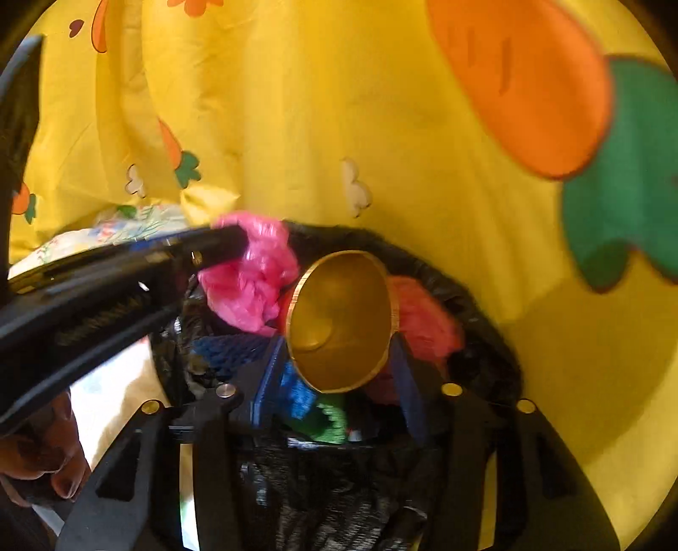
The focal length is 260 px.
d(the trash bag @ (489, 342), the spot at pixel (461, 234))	10.8 centimeters.
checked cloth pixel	Not in this picture.
